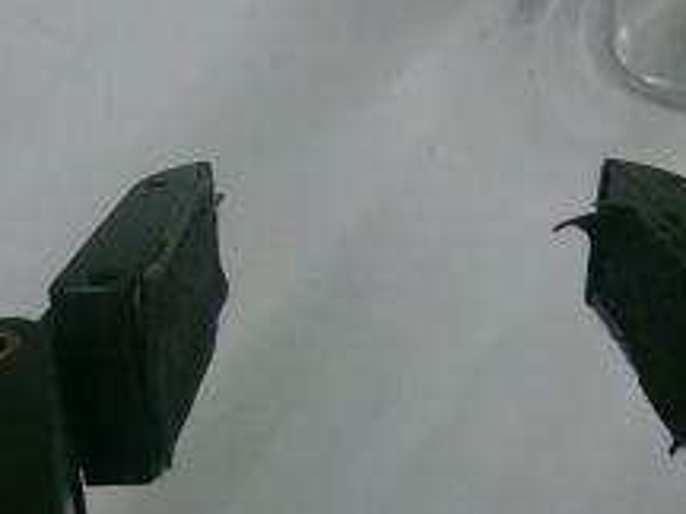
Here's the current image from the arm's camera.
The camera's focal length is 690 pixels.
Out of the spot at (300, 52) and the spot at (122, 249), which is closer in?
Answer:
The spot at (122, 249).
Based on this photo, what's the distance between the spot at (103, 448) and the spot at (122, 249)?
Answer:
About 2.3 centimeters.
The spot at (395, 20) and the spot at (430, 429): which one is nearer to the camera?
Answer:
The spot at (430, 429) is in front.
